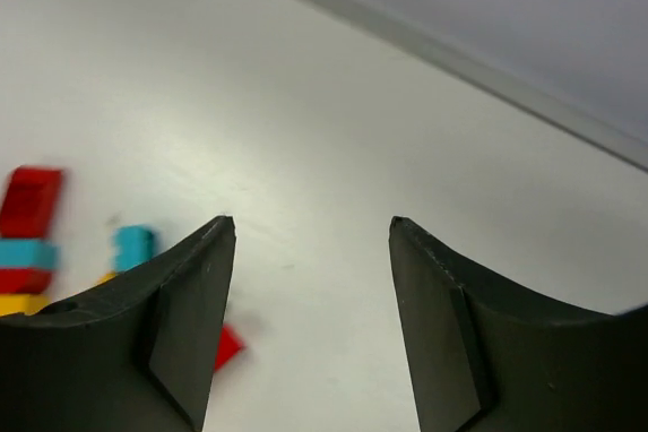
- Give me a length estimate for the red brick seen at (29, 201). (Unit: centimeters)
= 5.5
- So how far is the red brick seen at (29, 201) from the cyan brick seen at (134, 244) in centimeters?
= 9.4
